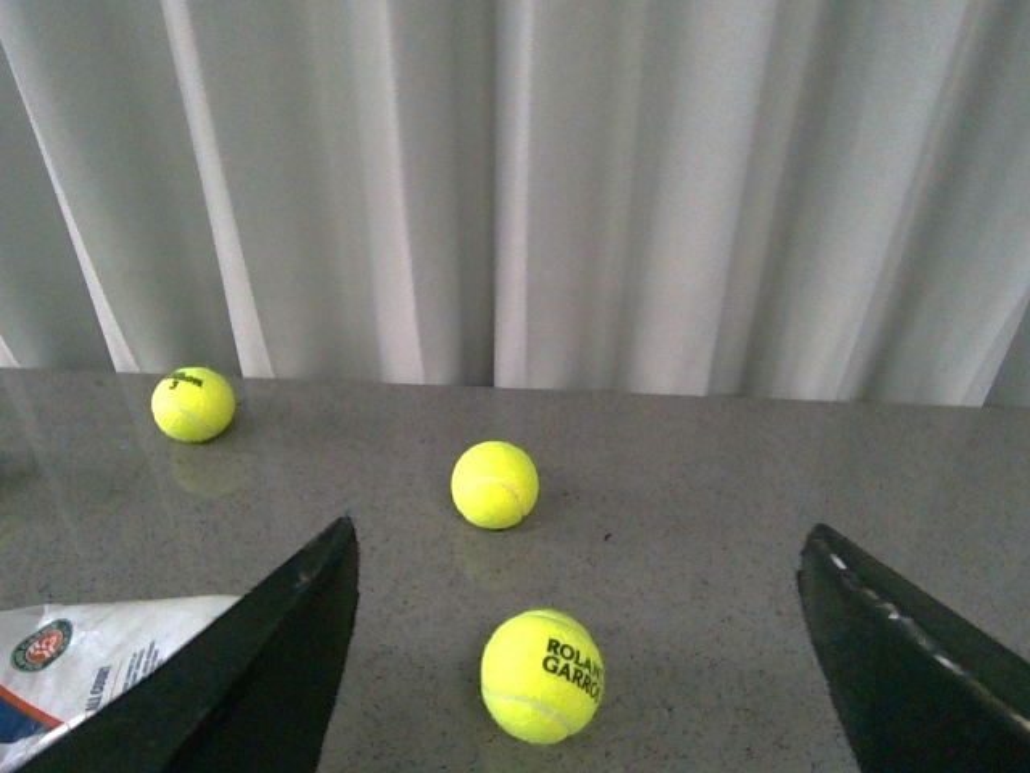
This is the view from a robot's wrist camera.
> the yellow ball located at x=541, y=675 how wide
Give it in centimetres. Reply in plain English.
Around 6.5 cm across.
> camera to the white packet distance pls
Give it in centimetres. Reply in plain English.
32.7 cm from the camera.
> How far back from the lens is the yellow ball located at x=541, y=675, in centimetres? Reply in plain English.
That's 32.4 cm.
